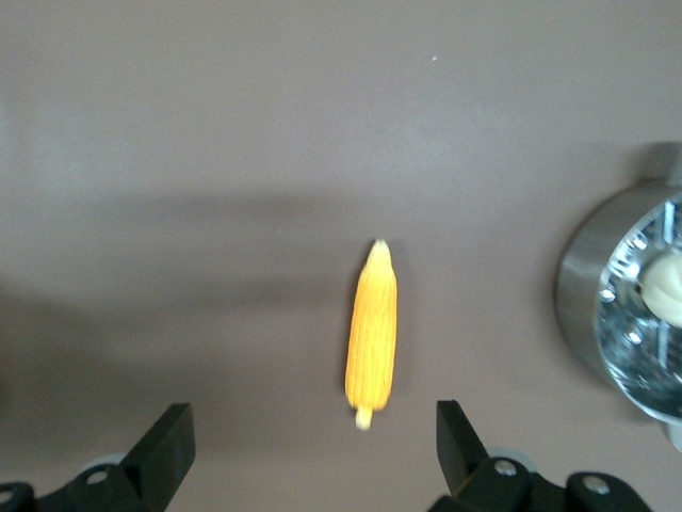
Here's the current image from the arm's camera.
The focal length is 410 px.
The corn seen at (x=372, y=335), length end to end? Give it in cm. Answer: 21.0 centimeters
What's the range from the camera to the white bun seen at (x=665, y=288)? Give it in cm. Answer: 41.1 centimeters
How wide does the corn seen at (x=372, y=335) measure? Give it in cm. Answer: 4.8 centimeters
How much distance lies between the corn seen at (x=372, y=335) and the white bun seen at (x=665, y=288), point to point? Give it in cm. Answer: 29.9 centimeters
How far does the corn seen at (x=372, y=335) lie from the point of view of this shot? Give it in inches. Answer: 16.4 inches
